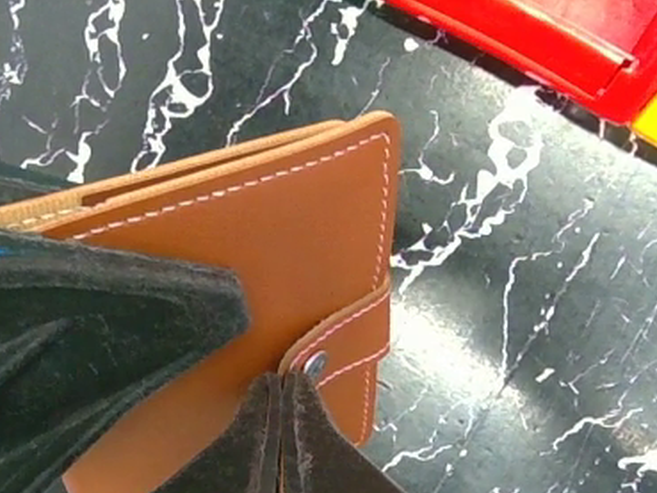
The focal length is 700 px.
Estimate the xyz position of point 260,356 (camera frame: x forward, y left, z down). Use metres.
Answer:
(0.144, 0.014, 0.023)

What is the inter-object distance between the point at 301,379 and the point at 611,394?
233mm

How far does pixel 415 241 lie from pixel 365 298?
183 millimetres

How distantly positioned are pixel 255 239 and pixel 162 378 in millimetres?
30

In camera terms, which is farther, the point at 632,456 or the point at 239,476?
the point at 632,456

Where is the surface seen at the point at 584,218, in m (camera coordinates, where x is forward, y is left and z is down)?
(0.317, -0.113, -0.012)

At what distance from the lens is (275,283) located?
135mm

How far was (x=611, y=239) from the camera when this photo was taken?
31.5 centimetres

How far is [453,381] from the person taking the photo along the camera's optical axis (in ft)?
1.104

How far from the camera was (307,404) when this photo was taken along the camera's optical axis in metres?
0.120

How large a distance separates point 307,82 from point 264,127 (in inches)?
1.15

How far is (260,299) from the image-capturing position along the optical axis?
135 mm

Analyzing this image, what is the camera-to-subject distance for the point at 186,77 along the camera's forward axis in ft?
1.144

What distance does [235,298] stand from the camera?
0.124m

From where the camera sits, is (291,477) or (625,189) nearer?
(291,477)

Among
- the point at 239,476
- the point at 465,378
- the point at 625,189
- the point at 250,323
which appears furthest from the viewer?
the point at 465,378

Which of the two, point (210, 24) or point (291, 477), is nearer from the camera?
point (291, 477)

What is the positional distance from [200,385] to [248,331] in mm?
15

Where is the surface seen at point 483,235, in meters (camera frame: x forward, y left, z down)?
(0.327, -0.071, -0.004)

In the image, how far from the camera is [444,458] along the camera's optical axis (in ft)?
1.119

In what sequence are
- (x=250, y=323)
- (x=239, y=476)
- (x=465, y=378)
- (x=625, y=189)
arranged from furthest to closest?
(x=465, y=378), (x=625, y=189), (x=250, y=323), (x=239, y=476)

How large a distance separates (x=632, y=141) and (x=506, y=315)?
3.65 inches

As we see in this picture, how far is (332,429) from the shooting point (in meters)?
0.107
